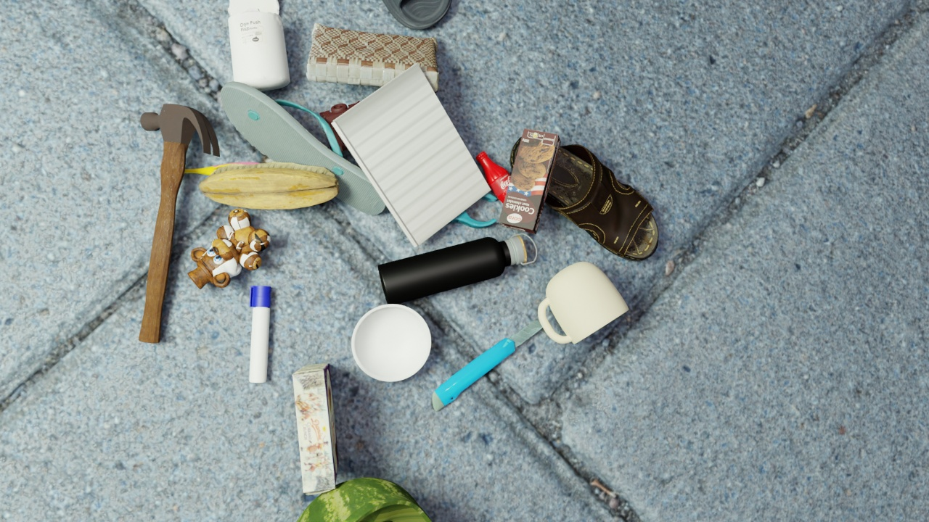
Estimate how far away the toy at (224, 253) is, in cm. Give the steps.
Opposite edges: (200, 288), (260, 228)
Real size across the view ≈ 11.7 cm
Apparent size = √((260 - 200)² + (288 - 228)²) = 85 px
Focal length ≈ 670 px
Distance = focal length · real size / apparent size = 670 · 11.7 / 85 = 92.2 cm
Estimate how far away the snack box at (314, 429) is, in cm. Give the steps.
Opposite edges: (310, 365), (322, 493)
Real size across the view ≈ 16.8 cm
Apparent size = √((322 - 310)² + (493 - 365)²) = 129 px
Distance = focal length · real size / apparent size = 670 · 16.8 / 129 = 87.3 cm
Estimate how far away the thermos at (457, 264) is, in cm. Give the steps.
Opposite edges: (382, 286), (535, 246)
Real size across the view ≈ 22.9 cm
Apparent size = √((535 - 382)² + (286 - 246)²) = 158 px
Distance = focal length · real size / apparent size = 670 · 22.9 / 158 = 97.1 cm
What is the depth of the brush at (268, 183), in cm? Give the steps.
Opposite edges: (198, 185), (338, 185)
Real size across the view ≈ 19.3 cm
Apparent size = 338 - 198 = 140 px
Distance = focal length · real size / apparent size = 670 · 19.3 / 140 = 92.4 cm
